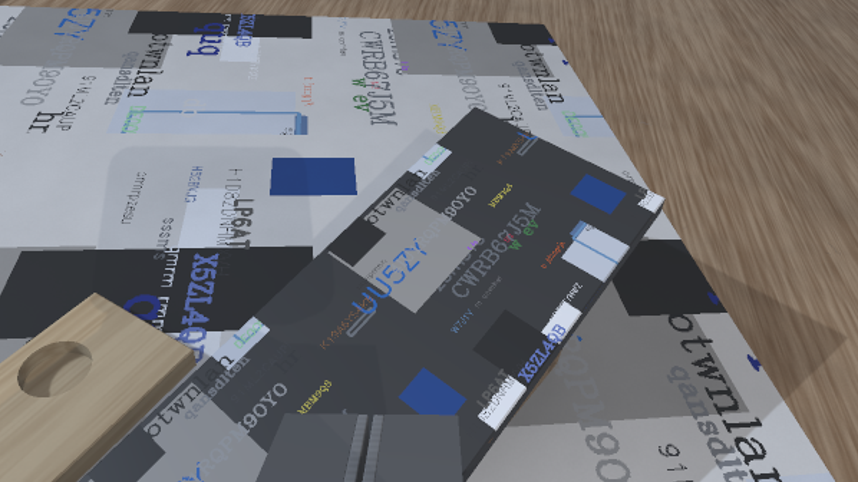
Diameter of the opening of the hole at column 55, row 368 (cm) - 2.1 centimetres
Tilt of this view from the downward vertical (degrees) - 47 deg
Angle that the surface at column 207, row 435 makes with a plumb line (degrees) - 75 deg
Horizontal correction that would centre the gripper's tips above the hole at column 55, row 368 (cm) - 12.0 centimetres
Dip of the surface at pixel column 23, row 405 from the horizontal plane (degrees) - 0 deg
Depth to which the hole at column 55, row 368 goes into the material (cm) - 0.6 centimetres
